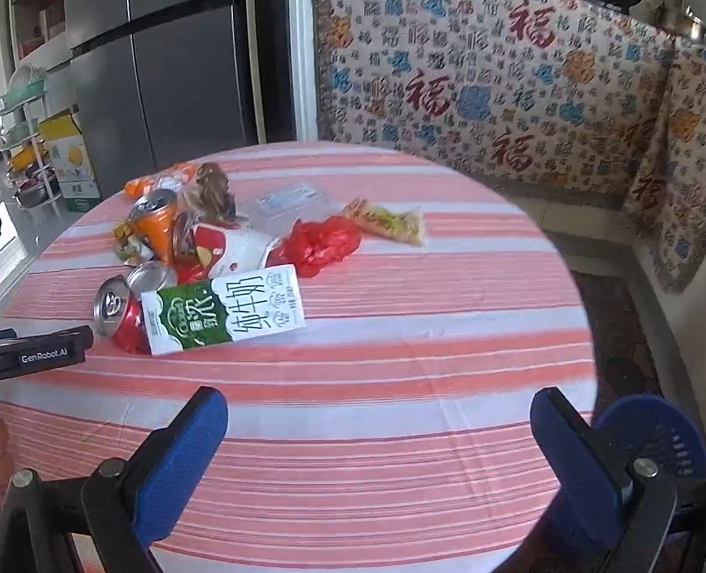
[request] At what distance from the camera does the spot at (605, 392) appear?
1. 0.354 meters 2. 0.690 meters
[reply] 2
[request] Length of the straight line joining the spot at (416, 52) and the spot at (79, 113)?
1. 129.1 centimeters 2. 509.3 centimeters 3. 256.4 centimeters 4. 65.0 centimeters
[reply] 1
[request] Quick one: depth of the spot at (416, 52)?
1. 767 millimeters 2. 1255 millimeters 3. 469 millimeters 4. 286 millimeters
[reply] 1
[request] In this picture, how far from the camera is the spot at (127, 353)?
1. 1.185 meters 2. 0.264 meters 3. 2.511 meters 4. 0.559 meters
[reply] 2
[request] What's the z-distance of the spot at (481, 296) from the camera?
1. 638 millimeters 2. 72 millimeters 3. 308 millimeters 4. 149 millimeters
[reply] 3
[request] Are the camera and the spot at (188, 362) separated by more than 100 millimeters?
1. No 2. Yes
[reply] 2
